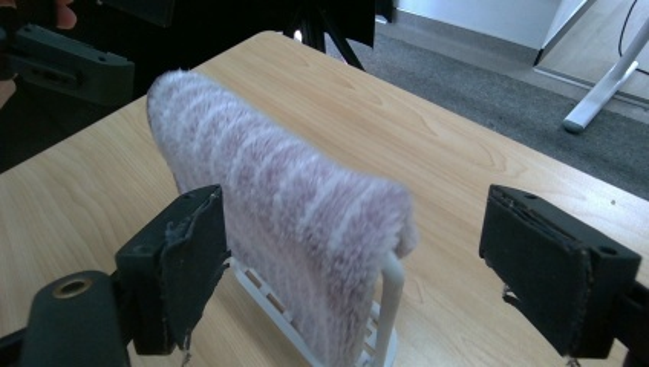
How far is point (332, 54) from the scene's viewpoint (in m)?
1.63

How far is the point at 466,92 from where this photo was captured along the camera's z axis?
1.35 meters

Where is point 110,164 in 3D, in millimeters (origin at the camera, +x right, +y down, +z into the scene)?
(-267, -24, 415)

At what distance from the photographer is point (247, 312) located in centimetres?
28.3

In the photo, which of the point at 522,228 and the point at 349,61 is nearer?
the point at 522,228

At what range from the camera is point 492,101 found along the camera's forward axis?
4.286 feet

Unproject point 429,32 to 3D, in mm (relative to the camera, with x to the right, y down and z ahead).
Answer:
(523, -747, 1643)

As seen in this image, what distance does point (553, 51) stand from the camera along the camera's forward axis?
145.0cm

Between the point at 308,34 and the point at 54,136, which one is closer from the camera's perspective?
the point at 54,136

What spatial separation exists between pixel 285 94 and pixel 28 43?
0.35 metres

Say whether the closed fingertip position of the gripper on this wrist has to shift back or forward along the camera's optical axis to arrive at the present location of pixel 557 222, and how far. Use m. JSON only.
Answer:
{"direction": "back", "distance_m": 0.042}

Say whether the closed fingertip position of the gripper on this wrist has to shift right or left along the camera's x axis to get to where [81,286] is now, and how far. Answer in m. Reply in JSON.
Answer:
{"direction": "left", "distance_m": 0.053}

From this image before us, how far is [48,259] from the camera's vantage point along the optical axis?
0.34 meters

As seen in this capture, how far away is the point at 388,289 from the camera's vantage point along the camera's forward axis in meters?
0.12

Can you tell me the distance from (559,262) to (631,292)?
1.1cm

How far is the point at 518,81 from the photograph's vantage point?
4.466ft

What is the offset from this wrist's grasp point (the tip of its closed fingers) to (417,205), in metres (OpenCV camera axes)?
(0.084, 0.016, 0.218)

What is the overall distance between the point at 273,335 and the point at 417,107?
0.31m

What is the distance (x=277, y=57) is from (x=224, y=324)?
0.41 meters

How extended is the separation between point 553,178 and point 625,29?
1727 millimetres

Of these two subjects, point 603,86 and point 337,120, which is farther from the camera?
point 603,86

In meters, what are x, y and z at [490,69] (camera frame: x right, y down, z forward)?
(0.721, -0.492, 1.431)

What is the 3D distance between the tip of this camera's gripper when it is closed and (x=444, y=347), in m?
0.20

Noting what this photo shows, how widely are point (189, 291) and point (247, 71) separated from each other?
19.31 inches

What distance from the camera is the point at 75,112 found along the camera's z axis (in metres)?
1.16

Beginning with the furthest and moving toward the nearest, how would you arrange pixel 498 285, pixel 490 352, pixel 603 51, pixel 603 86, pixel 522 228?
pixel 603 51, pixel 603 86, pixel 498 285, pixel 490 352, pixel 522 228

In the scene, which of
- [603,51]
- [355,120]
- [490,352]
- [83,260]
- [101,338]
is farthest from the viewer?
[603,51]
